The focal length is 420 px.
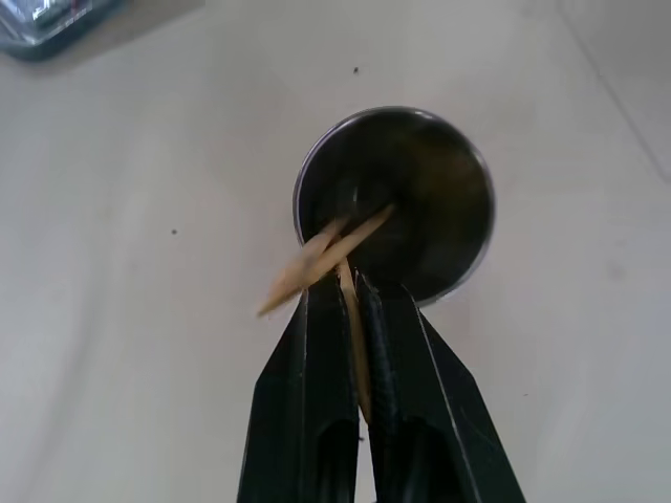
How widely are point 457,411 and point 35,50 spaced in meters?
0.236

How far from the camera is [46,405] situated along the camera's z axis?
0.180 m

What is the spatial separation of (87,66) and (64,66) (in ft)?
0.034

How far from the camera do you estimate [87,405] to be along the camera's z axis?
7.19 inches

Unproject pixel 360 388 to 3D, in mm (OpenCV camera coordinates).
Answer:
(5, 24, 73)

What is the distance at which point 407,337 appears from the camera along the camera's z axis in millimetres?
69

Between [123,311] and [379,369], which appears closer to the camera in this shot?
[379,369]

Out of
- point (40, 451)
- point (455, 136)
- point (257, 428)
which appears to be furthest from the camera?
point (40, 451)

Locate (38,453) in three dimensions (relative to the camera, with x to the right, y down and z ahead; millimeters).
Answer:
(-127, 87, 177)

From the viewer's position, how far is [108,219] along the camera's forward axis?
194 mm

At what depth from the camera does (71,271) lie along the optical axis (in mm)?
189

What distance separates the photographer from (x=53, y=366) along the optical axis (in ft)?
0.601

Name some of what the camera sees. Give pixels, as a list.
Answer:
- cup [420, 199]

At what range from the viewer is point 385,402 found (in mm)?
64

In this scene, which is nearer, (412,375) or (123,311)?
(412,375)

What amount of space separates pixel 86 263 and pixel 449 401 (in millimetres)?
185

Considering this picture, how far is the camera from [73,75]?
19.7 centimetres
